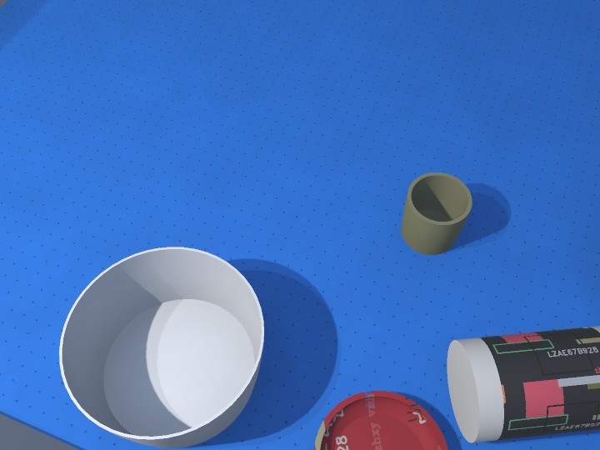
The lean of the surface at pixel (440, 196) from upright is 2 degrees.
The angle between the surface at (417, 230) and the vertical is 1 degree.
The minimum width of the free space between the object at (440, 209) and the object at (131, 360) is 5 inches.
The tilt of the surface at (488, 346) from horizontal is 36 degrees.
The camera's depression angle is 58 degrees.
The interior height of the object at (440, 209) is 2 inches.
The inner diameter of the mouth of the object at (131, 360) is 5 inches.
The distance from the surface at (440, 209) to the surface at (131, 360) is 11 inches.
